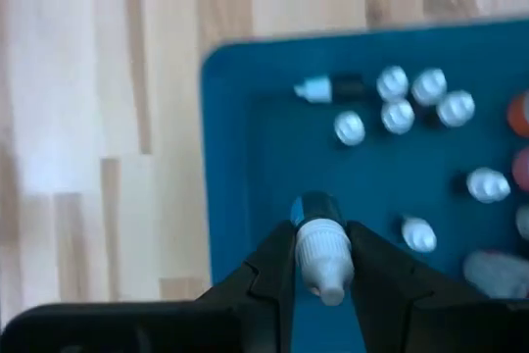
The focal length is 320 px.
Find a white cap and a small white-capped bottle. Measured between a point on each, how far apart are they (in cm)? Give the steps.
White cap: at (456, 106), depth ~ 20.2 cm
Small white-capped bottle: at (398, 112), depth ~ 20.2 cm
Difference in the image plane ~ 3.8 cm
Depth difference = 20.2 - 20.2 = 0.0 cm
Straight-line distance = sqrt(difference in the image plane**2 + depth difference**2) = sqrt(3.8**2 + 0.0**2) = 3.8 cm
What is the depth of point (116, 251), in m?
0.263
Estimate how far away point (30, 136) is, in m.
0.271
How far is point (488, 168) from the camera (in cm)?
23.7
